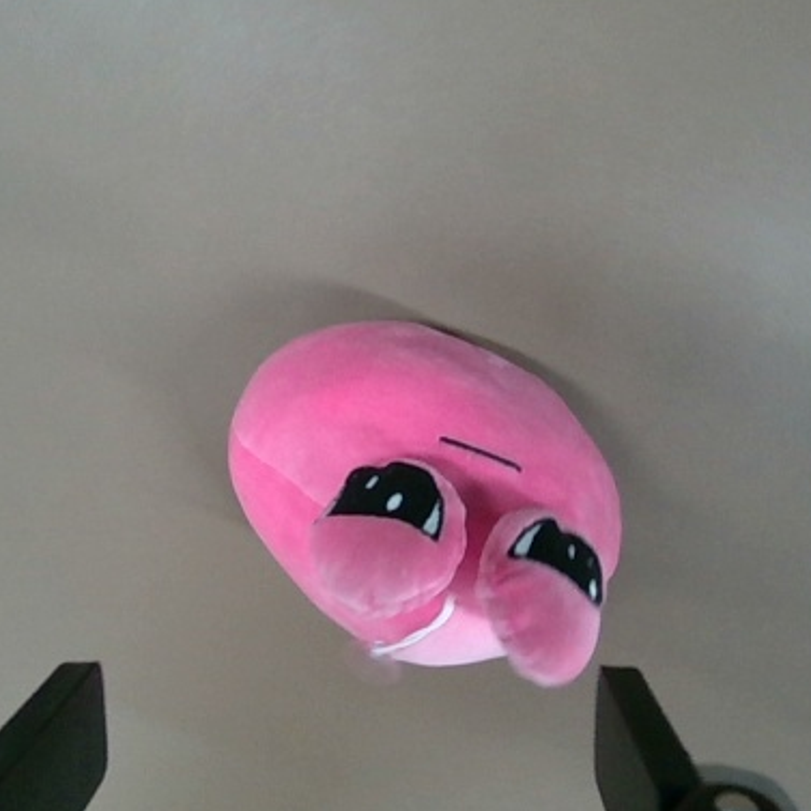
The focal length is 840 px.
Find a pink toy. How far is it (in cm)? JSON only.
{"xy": [418, 480], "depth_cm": 30.0}
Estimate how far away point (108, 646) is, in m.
0.515
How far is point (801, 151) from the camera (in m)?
0.417
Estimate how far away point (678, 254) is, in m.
0.434
